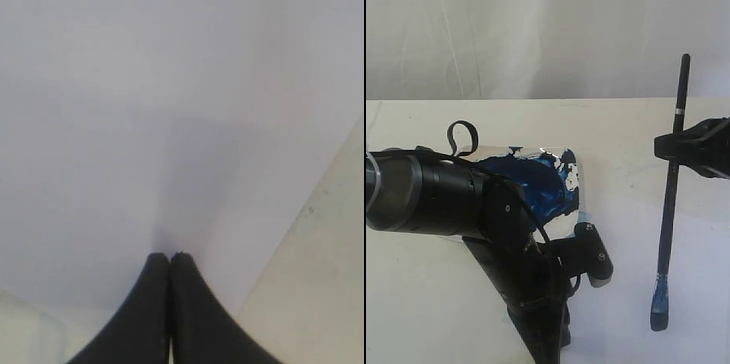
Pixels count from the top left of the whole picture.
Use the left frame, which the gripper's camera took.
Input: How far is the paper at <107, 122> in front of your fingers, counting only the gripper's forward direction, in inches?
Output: 0.9 in.
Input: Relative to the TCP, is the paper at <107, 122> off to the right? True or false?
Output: False.
